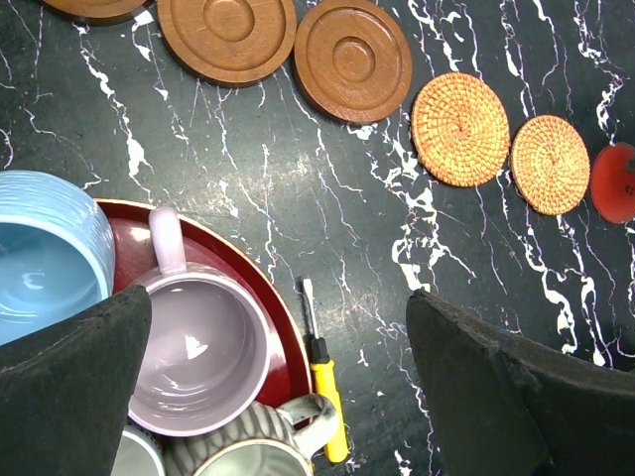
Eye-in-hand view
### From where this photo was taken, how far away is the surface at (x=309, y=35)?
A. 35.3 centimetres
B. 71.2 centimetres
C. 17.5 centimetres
A

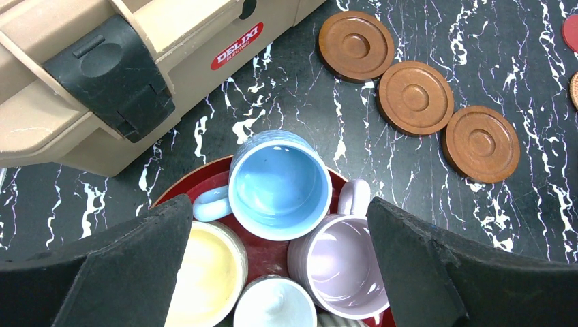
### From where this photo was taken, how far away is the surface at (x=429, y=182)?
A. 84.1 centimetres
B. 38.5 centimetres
B

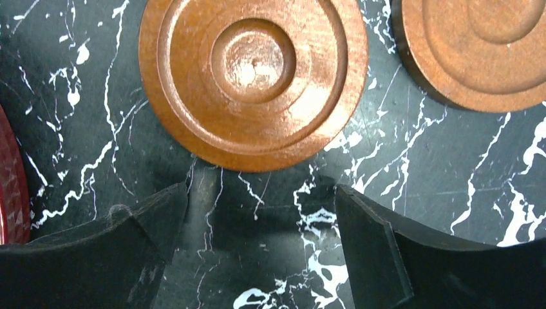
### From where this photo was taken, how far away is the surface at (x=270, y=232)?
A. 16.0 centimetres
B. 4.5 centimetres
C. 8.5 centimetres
A

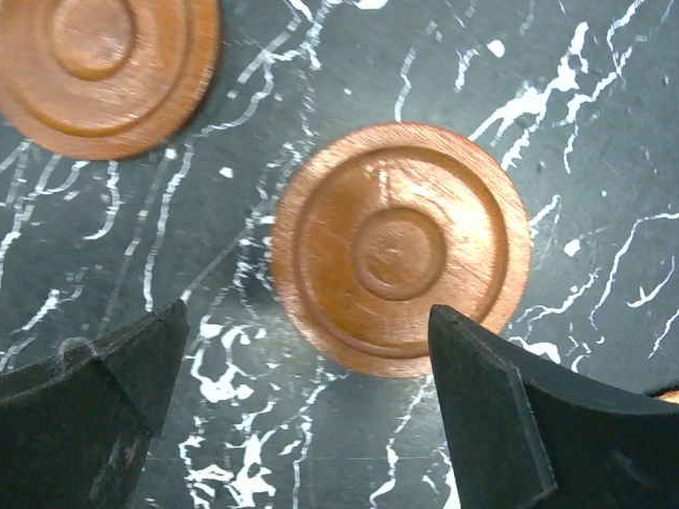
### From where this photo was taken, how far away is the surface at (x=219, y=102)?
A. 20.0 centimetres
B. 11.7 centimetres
A

